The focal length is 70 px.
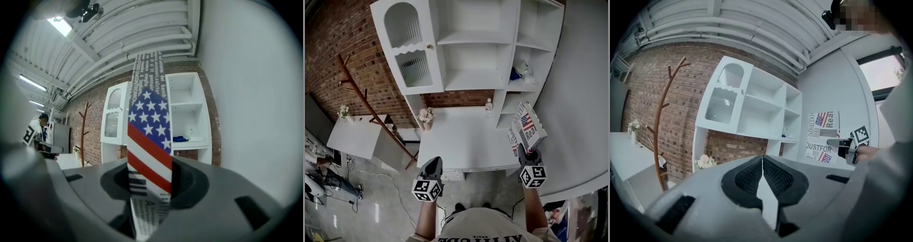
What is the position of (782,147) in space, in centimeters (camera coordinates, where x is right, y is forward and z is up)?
(29.4, 94.7, -37.5)

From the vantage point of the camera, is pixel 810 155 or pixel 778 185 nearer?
pixel 778 185

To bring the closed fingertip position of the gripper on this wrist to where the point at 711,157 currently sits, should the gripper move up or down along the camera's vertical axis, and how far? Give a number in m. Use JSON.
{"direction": "down", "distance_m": 0.240}

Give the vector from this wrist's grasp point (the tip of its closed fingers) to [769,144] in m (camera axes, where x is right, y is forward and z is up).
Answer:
(0.086, 0.686, -0.222)

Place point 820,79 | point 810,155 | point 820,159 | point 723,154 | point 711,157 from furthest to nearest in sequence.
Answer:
point 820,79 > point 723,154 > point 711,157 > point 810,155 > point 820,159

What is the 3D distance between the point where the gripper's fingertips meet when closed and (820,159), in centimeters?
35.4

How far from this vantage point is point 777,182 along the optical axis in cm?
7.0

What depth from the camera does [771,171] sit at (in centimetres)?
8.5

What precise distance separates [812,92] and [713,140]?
1.614 meters

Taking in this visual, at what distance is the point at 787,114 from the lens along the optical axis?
868mm

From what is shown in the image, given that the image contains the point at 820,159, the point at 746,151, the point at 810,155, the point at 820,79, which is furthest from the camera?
the point at 820,79

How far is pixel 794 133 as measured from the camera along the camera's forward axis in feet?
2.680

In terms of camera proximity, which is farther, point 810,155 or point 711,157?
point 711,157

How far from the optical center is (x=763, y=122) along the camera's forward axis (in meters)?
0.851

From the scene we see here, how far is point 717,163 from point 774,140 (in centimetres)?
69.9

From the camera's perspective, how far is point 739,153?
785 mm

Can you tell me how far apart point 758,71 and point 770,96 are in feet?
1.200

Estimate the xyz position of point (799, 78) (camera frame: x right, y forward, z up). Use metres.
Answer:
(0.844, 1.323, 0.935)

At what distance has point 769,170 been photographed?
9.0cm

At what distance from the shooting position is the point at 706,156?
42.0 cm

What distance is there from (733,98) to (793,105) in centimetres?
78.3

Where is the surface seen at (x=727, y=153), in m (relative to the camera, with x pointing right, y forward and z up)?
(-0.387, 0.727, -0.381)

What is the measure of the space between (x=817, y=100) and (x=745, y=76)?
1.101 meters

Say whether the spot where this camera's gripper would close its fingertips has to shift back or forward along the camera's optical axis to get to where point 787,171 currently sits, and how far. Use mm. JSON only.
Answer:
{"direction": "back", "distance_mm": 48}

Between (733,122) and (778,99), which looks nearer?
(733,122)

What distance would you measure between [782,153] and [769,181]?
3.154 feet

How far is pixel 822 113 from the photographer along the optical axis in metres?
0.319
